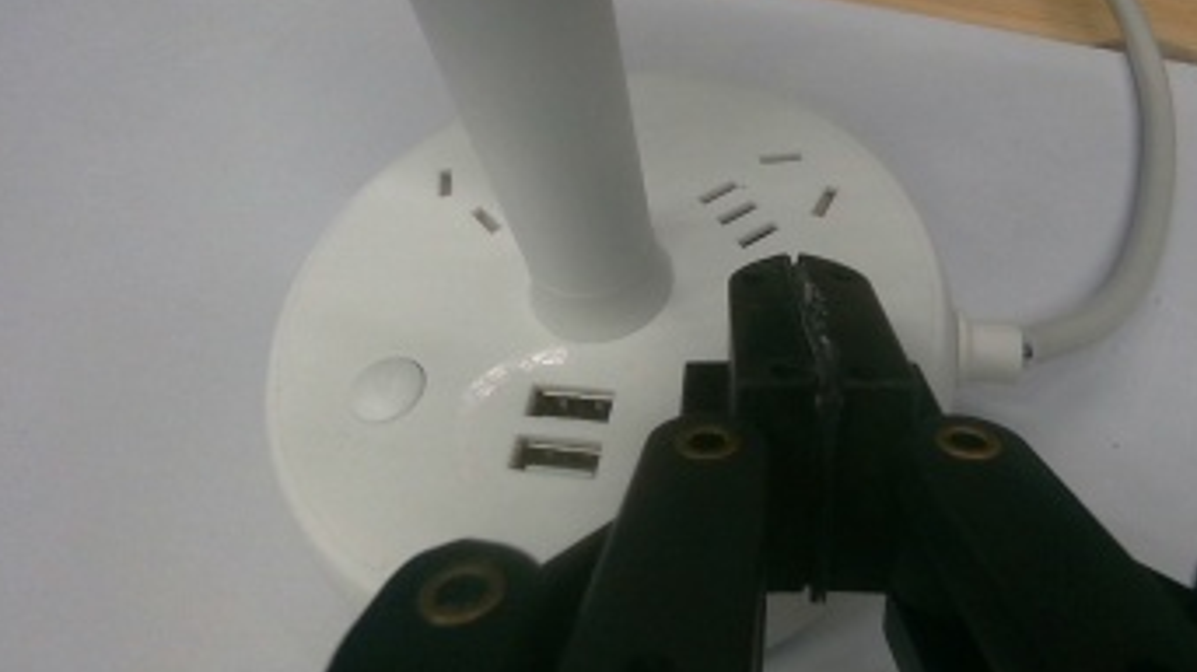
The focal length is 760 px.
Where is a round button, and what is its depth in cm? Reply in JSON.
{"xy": [386, 390], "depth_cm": 12.1}
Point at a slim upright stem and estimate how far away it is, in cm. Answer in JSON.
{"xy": [516, 89], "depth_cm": 8.7}
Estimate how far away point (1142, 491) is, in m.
0.133
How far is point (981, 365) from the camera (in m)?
0.128
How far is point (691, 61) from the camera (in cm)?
21.4
